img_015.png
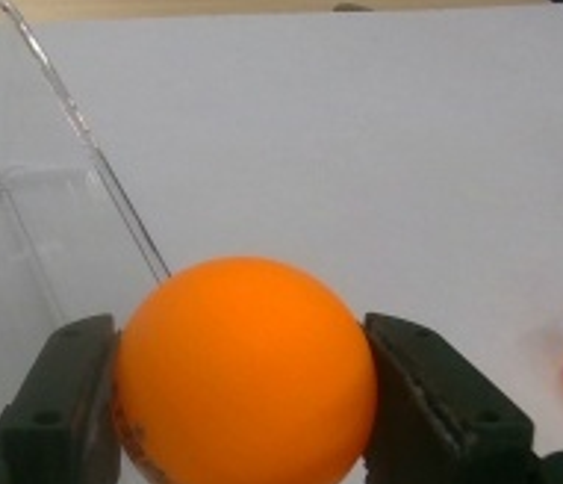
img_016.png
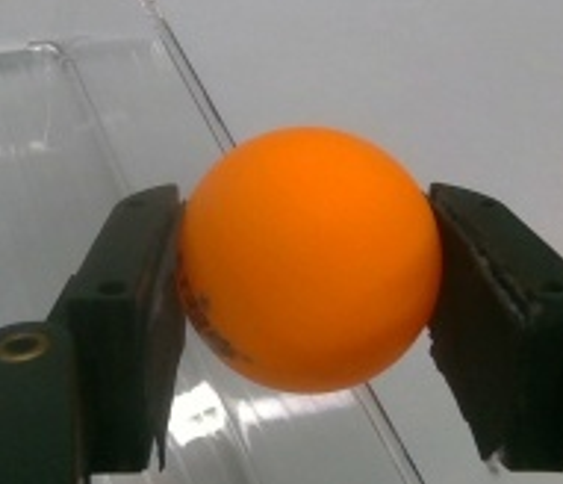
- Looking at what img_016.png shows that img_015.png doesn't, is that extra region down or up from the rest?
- Down
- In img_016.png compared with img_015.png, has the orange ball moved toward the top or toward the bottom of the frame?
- Toward the top
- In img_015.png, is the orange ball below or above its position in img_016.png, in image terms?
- Below
